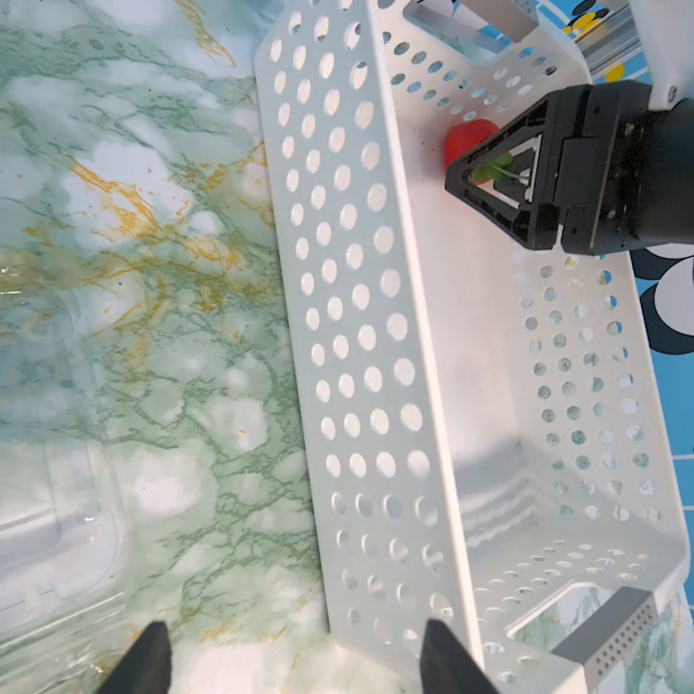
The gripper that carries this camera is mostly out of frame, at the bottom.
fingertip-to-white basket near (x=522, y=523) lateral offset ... Right by 16 cm.
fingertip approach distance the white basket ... 17 cm.
